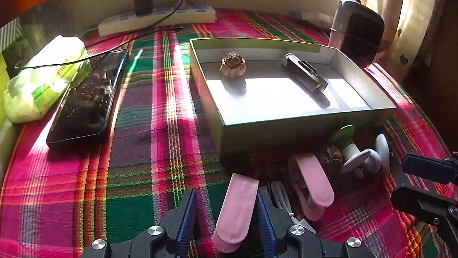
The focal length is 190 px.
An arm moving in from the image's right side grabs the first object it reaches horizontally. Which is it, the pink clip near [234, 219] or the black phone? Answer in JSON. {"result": "the pink clip"}
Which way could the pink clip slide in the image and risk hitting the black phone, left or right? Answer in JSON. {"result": "left"}
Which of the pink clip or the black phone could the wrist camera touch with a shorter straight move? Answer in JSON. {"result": "the pink clip"}
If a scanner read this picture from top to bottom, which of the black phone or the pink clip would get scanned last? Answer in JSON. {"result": "the pink clip"}
